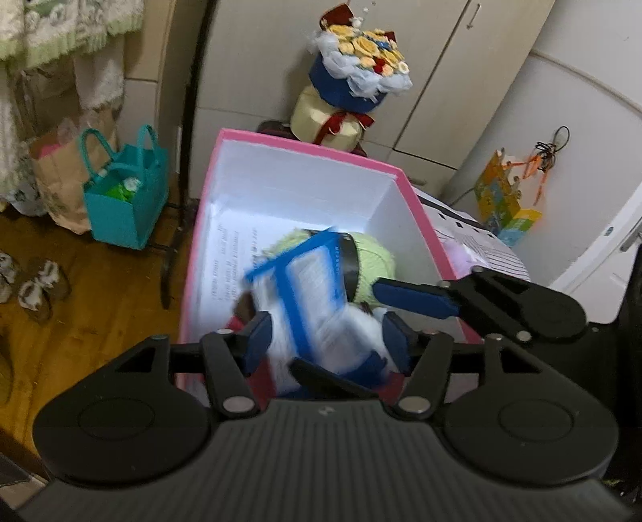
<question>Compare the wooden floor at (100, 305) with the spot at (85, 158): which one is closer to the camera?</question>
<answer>Pretty sure it's the spot at (85, 158).</answer>
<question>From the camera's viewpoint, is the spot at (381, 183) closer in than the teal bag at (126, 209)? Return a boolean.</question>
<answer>true</answer>
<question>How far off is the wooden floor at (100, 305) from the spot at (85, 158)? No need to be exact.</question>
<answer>Around 48 centimetres.</answer>
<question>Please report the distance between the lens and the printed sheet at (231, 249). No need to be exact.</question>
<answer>The printed sheet at (231, 249) sits about 31 centimetres away.</answer>
